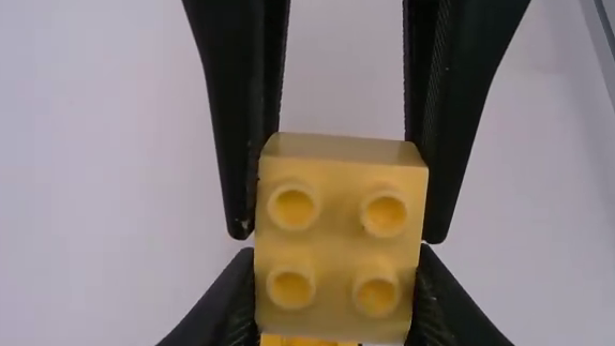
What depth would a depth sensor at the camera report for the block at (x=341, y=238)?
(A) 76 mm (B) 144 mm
A
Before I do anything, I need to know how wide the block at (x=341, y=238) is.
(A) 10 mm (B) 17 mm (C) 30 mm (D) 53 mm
C
